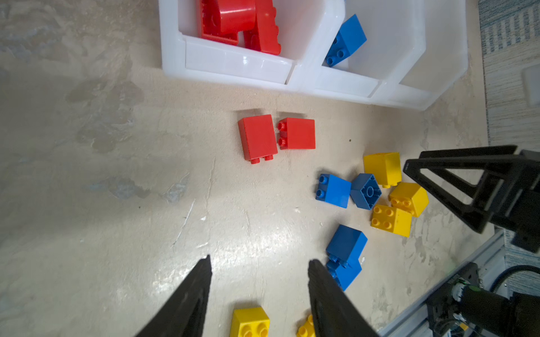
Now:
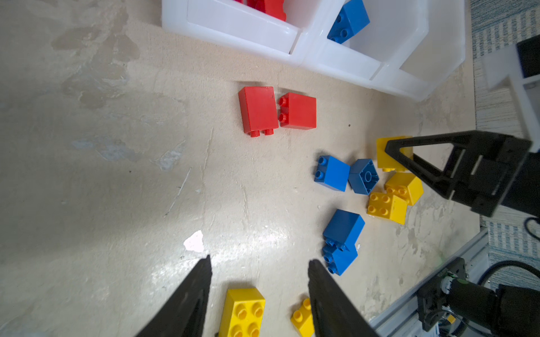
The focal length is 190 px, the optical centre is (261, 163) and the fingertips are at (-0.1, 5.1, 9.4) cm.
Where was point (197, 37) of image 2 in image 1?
[196, 79]
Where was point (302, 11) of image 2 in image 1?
[296, 43]
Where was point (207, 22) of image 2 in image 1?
[205, 66]
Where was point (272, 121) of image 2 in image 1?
[271, 148]
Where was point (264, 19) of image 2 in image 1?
[259, 57]
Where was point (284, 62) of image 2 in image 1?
[281, 90]
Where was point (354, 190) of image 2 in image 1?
[357, 205]
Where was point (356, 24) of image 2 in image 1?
[352, 44]
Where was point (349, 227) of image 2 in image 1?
[352, 244]
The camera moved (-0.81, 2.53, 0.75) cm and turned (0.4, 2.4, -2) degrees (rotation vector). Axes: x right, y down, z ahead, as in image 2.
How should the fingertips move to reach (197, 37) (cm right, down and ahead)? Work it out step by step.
In image 1: (196, 79)
Lens distortion: small
Corrected for the turn = (196, 79) rotated by (-0.4, -2.4, 2) degrees = (190, 77)
Shift in y = 77 − 37 = 40 px
Pixels from centre = 77 − 163 = -86 px
Depth = (focal length × move down − pixels from centre × move ahead) / shift = (190 × 2.53 − (-86) × 0.75) / 40 = (480.7 − (-64.5)) / 40 = 545.2 / 40 = 13.6 cm
Right of the camera ≈ -4.6 cm
Down from the camera ≈ -8.4 cm
From the fingertips = (right, down, depth) − fingertips = (-4.6, -8.4, 13.6) − (-0.1, 5.1, 9.4) = (-4.5, -13.5, 4.2) cm
If I closed now, would that point be between the fingertips? no
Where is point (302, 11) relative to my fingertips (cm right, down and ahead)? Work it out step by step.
In image 1: (296, 43)
Lens distortion: small
Corrected for the turn = (296, 43) rotated by (-0.4, -2.4, 2) degrees = (292, 47)
Shift in y = 47 − 11 = 36 px
Pixels from centre = 47 − 163 = -116 px
Depth = (focal length × move down − pixels from centre × move ahead) / shift = (190 × 2.53 − (-116) × 0.75) / 36 = (480.7 − (-87)) / 36 = 567.7 / 36 = 15.8 cm
Right of the camera ≈ 3.4 cm
Down from the camera ≈ -11.9 cm
From the fingertips = (right, down, depth) − fingertips = (3.4, -11.9, 15.8) − (-0.1, 5.1, 9.4) = (3.5, -17.0, 6.4) cm
If I closed now, would that point be between the fingertips? no
